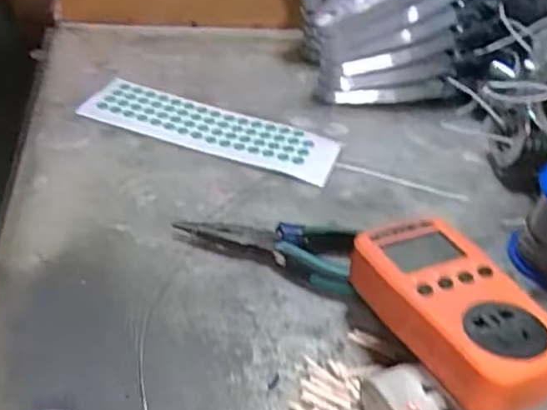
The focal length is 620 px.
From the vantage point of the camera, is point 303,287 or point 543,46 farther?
point 543,46

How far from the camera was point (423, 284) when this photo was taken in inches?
13.15

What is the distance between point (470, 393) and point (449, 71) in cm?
38.5

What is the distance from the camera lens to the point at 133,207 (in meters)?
0.454

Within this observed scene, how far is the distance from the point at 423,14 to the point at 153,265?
1.072ft

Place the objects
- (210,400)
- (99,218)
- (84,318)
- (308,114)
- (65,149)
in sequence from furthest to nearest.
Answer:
1. (308,114)
2. (65,149)
3. (99,218)
4. (84,318)
5. (210,400)

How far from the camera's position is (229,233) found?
423 millimetres

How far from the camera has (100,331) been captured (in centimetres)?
36.4

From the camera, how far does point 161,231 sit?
43.6 cm

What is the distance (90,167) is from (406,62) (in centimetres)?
30.0

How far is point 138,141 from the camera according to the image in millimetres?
523

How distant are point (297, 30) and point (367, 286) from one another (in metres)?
0.421

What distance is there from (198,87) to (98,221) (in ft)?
0.679

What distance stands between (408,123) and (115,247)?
0.973 ft

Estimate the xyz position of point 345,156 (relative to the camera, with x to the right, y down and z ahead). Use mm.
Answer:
(60, -40, 527)

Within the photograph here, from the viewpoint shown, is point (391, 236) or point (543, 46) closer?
point (391, 236)

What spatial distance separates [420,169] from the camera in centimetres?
53.2

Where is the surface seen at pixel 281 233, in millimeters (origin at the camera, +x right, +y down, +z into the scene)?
(5, 20, 425)

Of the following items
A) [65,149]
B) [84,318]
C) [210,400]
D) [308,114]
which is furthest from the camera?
[308,114]

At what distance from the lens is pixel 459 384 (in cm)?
30.6

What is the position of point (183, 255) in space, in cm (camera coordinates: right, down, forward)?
(-6.1, 3.5, 42.1)

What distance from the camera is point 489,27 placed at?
0.591m

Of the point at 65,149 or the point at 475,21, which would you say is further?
the point at 475,21
